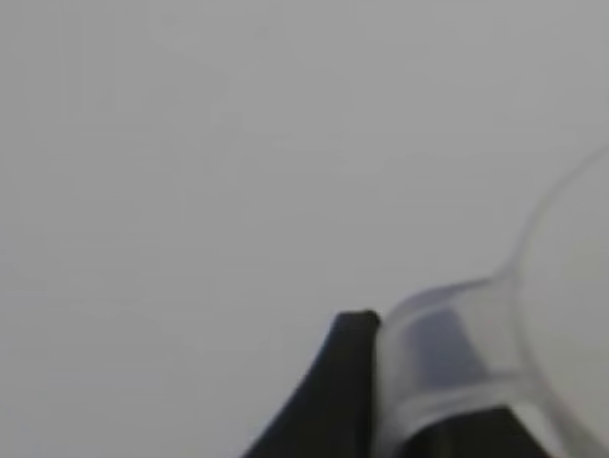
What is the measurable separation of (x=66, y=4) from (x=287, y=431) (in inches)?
17.32

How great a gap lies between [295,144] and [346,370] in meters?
0.389

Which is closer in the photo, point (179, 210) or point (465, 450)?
point (465, 450)

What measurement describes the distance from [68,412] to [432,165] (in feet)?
0.758

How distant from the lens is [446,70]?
0.479 metres

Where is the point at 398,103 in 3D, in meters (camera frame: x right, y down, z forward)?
(0.051, -0.068, 0.482)

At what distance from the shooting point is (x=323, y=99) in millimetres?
486

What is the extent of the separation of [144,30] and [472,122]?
184 mm

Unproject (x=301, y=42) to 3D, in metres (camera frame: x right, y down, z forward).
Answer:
(-0.002, -0.102, 0.485)

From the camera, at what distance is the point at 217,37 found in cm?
48.7

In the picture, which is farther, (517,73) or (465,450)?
(517,73)

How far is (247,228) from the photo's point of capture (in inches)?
19.41

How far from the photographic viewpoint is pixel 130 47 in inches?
19.26

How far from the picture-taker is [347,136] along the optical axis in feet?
1.592

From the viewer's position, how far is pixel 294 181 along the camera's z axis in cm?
48.9

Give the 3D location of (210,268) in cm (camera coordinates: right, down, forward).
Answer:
(-5.0, 2.1, 49.5)

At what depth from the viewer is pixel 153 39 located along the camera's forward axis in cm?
48.9

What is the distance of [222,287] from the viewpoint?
1.624 feet

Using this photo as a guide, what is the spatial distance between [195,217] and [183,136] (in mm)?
45

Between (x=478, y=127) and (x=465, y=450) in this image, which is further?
(x=478, y=127)

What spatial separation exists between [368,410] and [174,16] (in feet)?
1.382
